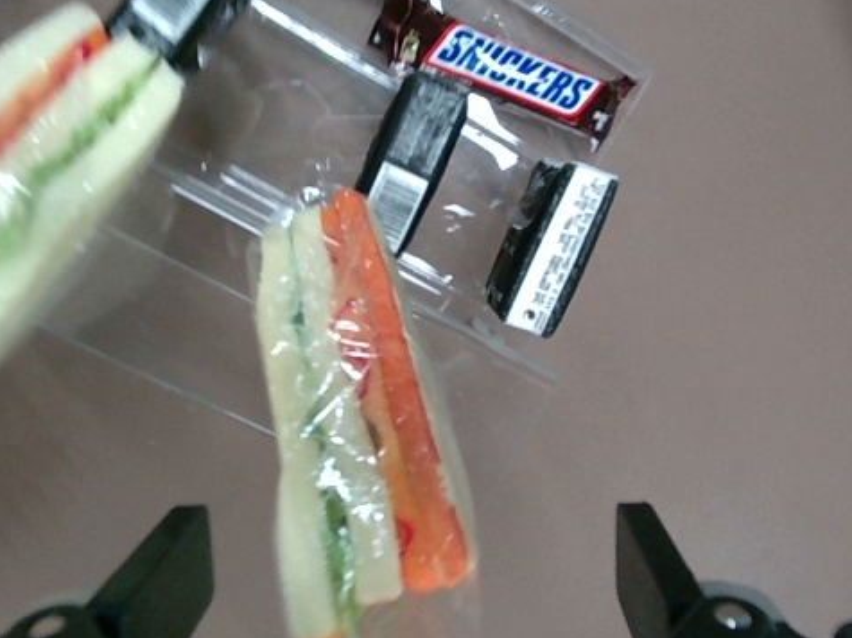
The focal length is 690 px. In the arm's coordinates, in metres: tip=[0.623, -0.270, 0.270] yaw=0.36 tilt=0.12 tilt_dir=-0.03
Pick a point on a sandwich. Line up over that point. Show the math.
Sandwich: pixel (357, 416)
Going straight down, the gripper lands at: (410, 415)
Offset right in the image ≈ -0.016 m
Offset up in the image ≈ 0.000 m
Image right, in the arm's axes = (cos(yaw), sin(yaw)) = (cos(0.36), sin(0.36)) = (0.936, 0.352)
Image up, in the arm's axes = (-sin(yaw), cos(yaw)) = (-0.352, 0.936)
Move = offset right * image right + offset up * image up = -0.016 * (0.936, 0.352) + 0.000 * (-0.352, 0.936) = (-0.015, -0.006) m
Goal = tip + move = (0.623, -0.270) + (-0.015, -0.006) = (0.608, -0.276) m
Length of the move = sqrt((-0.015)^2 + (-0.006)^2) = 0.016 m
Lined up before the move (within 0.02 m)? 0.016 < 0.02, so yes
